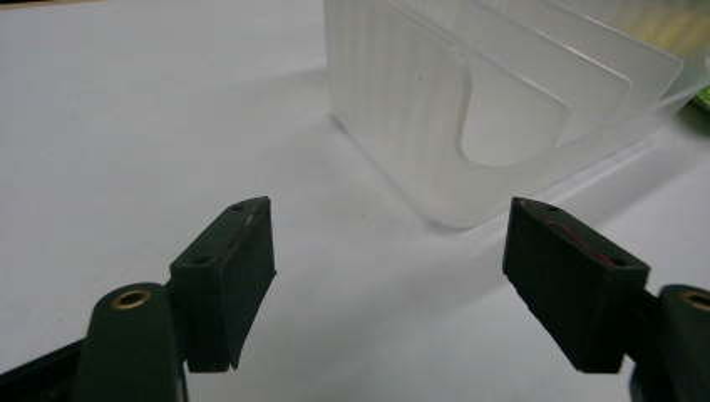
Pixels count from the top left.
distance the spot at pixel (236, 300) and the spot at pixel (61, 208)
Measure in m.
approximately 0.159 m

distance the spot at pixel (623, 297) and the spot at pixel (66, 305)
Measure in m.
approximately 0.187 m

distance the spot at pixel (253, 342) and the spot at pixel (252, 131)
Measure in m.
approximately 0.133 m

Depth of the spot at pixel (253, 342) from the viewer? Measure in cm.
approximately 14.5 cm

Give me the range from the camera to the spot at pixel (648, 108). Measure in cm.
approximately 20.1 cm

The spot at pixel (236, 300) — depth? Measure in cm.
approximately 7.4 cm

